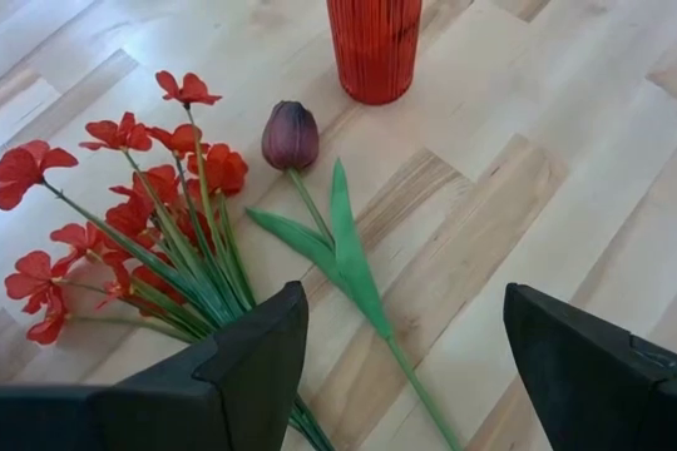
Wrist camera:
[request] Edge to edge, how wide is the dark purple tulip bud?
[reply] 3.4 cm.
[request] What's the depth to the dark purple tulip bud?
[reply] 24.0 cm.
